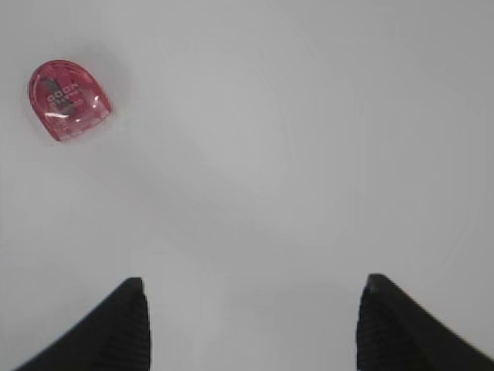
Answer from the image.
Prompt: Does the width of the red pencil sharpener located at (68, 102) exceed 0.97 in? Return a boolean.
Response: True

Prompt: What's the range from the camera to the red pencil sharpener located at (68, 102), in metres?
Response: 0.265

